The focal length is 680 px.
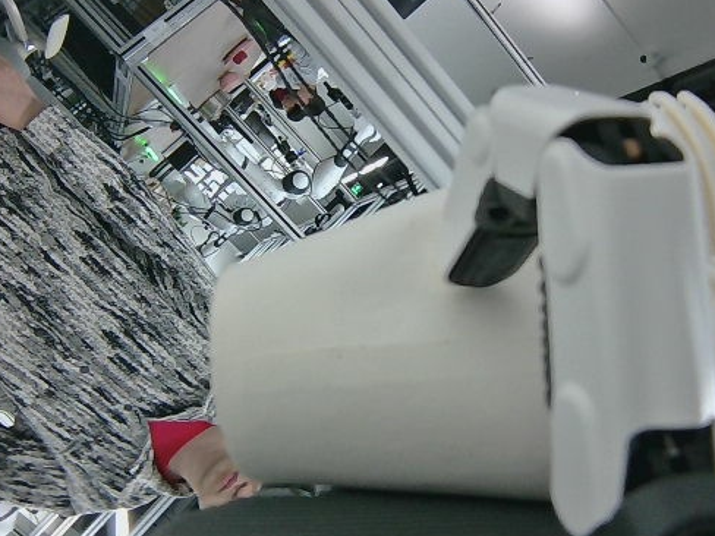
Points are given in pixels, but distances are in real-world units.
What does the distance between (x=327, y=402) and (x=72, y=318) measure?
113.9 cm

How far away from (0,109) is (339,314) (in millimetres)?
1169

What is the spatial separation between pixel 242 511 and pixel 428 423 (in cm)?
3.2

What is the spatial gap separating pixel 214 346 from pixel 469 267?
55mm

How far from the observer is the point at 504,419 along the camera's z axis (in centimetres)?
10.5

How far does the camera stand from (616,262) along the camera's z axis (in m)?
0.072

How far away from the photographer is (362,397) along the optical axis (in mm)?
114

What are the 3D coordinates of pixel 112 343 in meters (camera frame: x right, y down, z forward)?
(-0.420, 0.130, 1.181)

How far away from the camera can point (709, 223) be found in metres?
0.104

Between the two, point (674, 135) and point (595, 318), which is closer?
point (595, 318)

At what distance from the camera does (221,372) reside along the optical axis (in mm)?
130

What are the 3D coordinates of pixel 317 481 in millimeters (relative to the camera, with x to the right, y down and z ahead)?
(-7, 39, 125)

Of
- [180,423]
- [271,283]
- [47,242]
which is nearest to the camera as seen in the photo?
[271,283]

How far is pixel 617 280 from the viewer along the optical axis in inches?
2.81

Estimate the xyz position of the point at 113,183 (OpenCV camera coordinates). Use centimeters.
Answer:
(-41.8, -14.5, 118.4)

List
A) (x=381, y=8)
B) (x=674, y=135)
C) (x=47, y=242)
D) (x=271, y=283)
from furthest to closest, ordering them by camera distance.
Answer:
(x=47, y=242)
(x=381, y=8)
(x=271, y=283)
(x=674, y=135)

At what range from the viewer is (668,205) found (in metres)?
0.072

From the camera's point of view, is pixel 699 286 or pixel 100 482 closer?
pixel 699 286

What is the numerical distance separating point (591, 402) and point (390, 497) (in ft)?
0.170

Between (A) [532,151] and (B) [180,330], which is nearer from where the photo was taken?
(A) [532,151]

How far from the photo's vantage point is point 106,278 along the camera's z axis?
1.173m

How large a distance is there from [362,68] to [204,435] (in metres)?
0.921

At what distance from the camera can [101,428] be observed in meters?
1.204
